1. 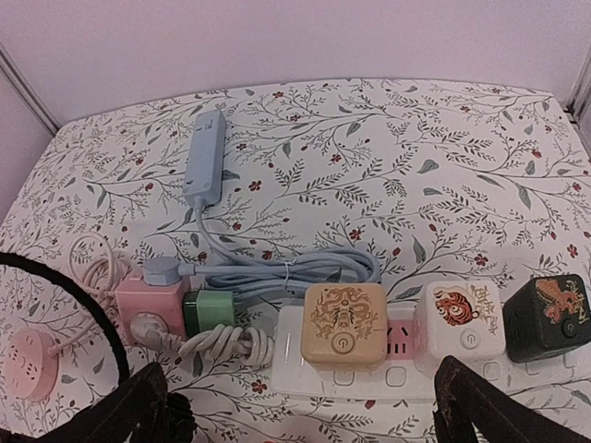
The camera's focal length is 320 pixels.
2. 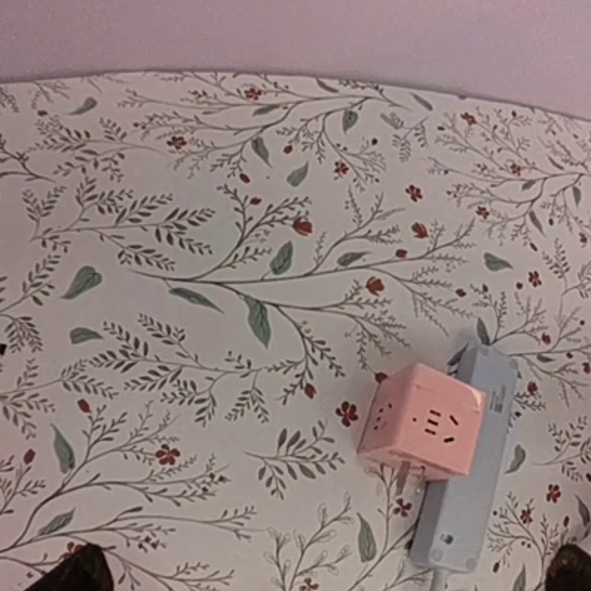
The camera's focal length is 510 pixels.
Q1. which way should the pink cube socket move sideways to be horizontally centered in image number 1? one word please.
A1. right

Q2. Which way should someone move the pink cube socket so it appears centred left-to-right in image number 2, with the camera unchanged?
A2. left

